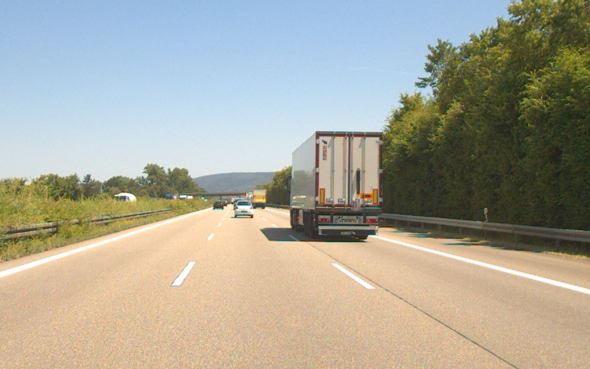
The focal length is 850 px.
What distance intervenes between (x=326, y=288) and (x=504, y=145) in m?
26.4

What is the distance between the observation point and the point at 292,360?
8.10 m

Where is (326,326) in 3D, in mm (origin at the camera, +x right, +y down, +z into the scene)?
(380, 1661, 10423)

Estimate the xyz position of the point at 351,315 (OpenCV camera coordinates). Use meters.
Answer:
(0.78, 1.71, 11.61)

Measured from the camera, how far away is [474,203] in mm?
45576

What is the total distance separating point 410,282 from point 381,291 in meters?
2.02

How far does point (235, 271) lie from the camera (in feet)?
59.2

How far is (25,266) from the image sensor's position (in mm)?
18713

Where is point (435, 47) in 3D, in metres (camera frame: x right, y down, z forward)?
(8.60, -8.00, 52.55)

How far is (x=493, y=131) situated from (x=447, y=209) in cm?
1169

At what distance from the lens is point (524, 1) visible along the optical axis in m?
37.8

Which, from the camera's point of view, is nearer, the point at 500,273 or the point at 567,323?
the point at 567,323

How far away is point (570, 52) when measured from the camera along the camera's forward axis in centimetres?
3424

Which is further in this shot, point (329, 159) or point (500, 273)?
point (329, 159)

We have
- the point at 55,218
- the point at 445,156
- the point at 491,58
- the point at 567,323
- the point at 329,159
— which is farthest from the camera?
the point at 445,156

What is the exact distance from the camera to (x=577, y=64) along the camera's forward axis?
33637 millimetres

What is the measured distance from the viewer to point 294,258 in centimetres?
2281

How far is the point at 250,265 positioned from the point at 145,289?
226 inches

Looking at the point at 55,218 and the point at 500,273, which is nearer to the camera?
the point at 500,273

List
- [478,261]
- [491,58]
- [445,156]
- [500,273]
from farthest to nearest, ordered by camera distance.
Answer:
1. [445,156]
2. [491,58]
3. [478,261]
4. [500,273]

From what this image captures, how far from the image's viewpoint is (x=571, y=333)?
10121mm

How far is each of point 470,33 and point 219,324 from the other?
36829 mm

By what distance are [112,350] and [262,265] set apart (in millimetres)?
11540
